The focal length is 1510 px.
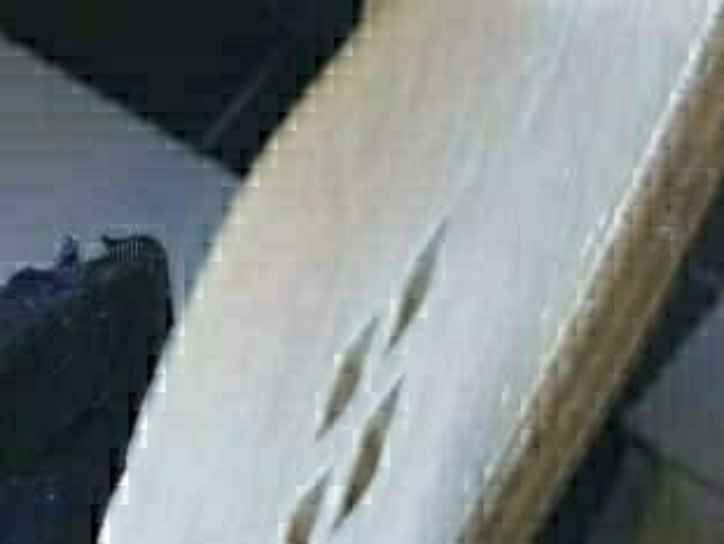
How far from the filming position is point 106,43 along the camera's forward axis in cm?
109.9

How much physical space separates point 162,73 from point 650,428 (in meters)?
0.537

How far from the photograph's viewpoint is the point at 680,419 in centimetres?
130.7

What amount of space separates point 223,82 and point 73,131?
12.5 cm

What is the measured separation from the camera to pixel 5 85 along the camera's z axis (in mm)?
1046

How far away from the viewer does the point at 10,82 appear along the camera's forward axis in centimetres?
104.9

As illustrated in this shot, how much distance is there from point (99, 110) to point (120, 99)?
2.3 cm

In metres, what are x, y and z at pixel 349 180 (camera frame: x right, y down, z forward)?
(-0.003, -0.024, 0.408)

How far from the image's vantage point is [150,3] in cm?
113.1

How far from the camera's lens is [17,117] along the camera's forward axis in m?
1.035

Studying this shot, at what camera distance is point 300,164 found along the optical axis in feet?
1.558

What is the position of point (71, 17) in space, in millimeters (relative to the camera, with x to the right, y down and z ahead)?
(-206, -182, 1097)

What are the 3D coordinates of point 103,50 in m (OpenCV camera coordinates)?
(-0.183, -0.158, 1.094)

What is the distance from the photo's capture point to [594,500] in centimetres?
129.7

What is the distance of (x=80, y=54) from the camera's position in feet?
3.562

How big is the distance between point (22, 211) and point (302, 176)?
568 millimetres
